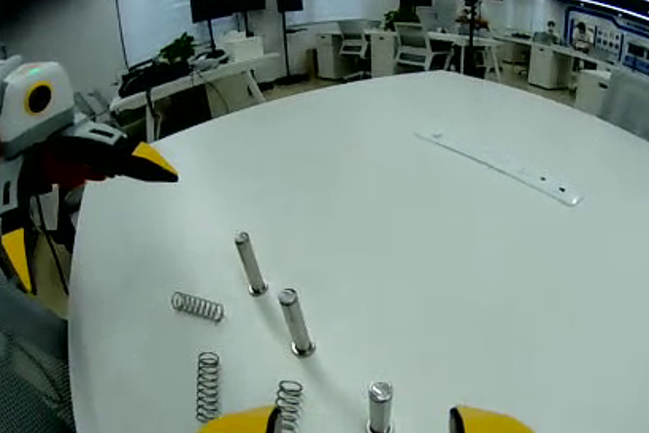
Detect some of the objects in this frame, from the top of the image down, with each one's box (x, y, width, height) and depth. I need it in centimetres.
1. green potted plant: [382, 8, 39, 22], 330.2 cm
2. white office chair: [338, 21, 32, 60], 384.6 cm
3. white office chair: [395, 22, 54, 49], 320.1 cm
4. white desk: [109, 52, 170, 91], 189.6 cm
5. silver metal pin: [235, 232, 33, 65], 27.8 cm
6. silver metal pin: [278, 289, 38, 68], 22.7 cm
7. metal coil spring: [171, 292, 53, 30], 26.8 cm
8. metal coil spring: [197, 352, 24, 71], 22.2 cm

